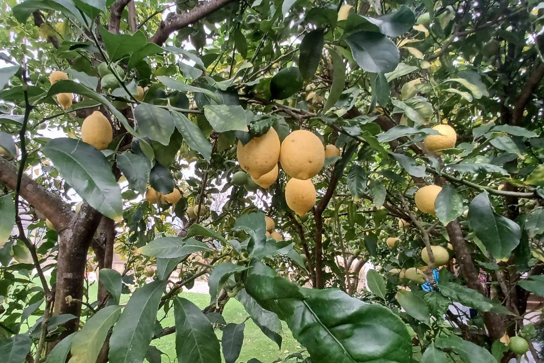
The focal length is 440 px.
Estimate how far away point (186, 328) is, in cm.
50.5
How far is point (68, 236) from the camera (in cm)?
76.0
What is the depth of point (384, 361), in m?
0.350
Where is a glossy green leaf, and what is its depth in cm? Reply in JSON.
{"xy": [339, 333], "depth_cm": 36.7}
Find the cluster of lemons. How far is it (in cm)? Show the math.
Pixel: (291, 162)
Edges: (237, 145), (316, 174)
Apparent span = √((316 - 237)² + (174 - 145)²) = 84 px
Actual span ≈ 12.1 cm
Depth = focal length · actual span / apparent span = 440 · 12.1 / 84 = 63.4 cm
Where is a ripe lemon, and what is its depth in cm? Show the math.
Pixel: (259, 153)
Edges: (243, 169), (277, 136)
Apparent span = √((277 - 243)² + (169 - 136)²) = 47 px
Actual span ≈ 6.5 cm
Depth = focal length · actual span / apparent span = 440 · 6.5 / 47 = 60.9 cm
